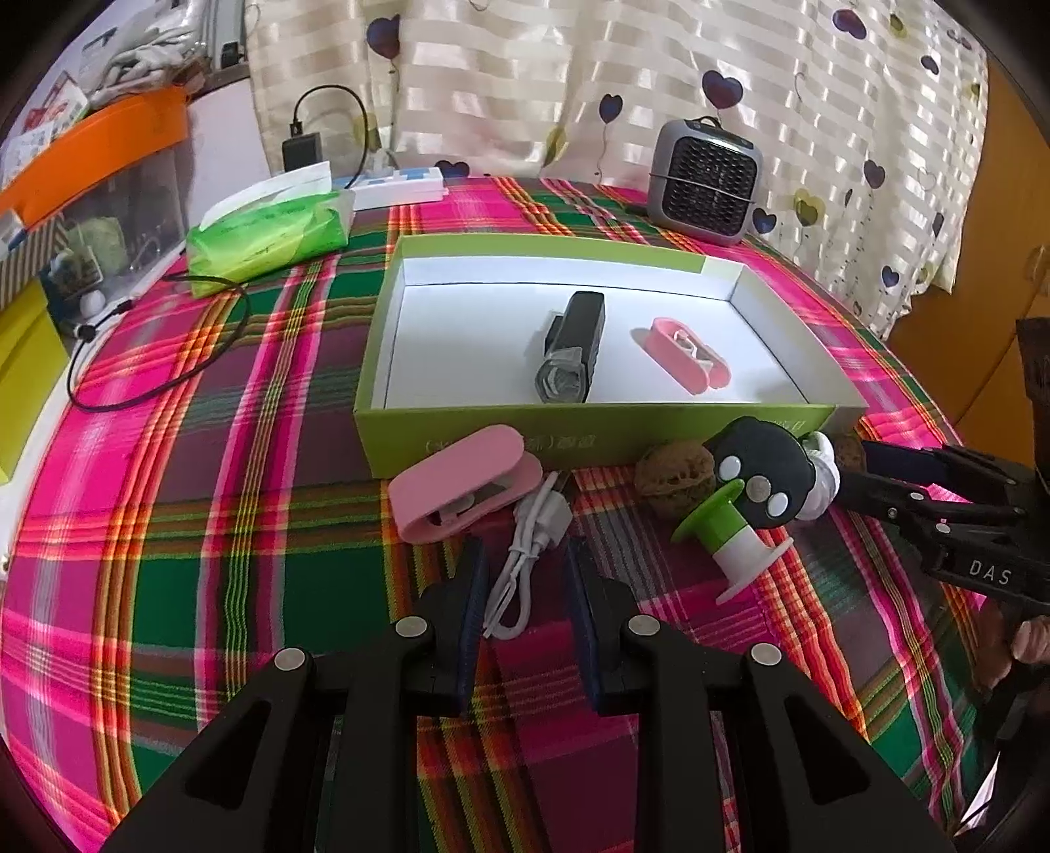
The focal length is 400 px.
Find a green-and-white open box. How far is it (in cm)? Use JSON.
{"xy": [591, 430], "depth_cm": 13.8}
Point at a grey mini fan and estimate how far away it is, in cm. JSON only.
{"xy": [709, 181], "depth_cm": 32.2}
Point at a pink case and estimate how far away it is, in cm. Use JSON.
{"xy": [463, 483], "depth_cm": 11.8}
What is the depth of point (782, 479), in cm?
13.8
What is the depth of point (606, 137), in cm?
41.9
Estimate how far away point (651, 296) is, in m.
0.254
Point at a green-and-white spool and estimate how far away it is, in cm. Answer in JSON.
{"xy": [729, 539], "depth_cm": 11.7}
